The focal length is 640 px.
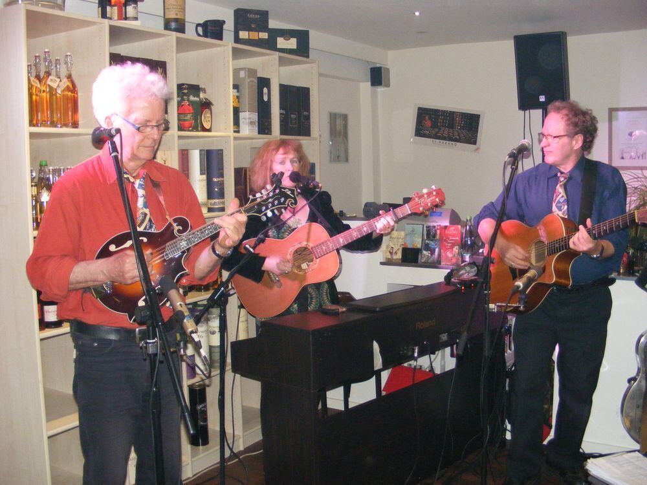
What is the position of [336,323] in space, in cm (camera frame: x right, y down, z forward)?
(5, 31, 241)

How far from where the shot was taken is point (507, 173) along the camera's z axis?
551 cm

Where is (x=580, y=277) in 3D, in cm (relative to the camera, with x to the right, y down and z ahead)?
(104, 14, 259)

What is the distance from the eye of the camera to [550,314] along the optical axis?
106 inches

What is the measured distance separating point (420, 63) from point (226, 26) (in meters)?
2.35

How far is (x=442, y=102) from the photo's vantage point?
231 inches

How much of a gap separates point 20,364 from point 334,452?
1.26 metres

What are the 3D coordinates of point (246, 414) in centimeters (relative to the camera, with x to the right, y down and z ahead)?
(-44, 98, 368)

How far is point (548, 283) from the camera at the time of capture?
103 inches

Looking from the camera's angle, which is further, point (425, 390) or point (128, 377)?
point (425, 390)

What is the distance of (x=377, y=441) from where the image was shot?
105 inches

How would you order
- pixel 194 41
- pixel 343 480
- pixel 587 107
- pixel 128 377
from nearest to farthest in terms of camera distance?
pixel 128 377, pixel 343 480, pixel 194 41, pixel 587 107

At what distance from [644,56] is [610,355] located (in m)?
3.03

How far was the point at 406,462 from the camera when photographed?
280 centimetres

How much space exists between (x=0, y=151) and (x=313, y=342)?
1.39 meters

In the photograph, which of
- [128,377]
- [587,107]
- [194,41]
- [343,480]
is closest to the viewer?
[128,377]

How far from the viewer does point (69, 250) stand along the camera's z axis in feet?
5.90

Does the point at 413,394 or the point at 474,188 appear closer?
the point at 413,394

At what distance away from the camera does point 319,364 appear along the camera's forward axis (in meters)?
2.35

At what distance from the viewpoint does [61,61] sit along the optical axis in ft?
8.77

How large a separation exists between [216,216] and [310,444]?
4.20ft

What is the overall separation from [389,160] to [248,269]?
11.7ft
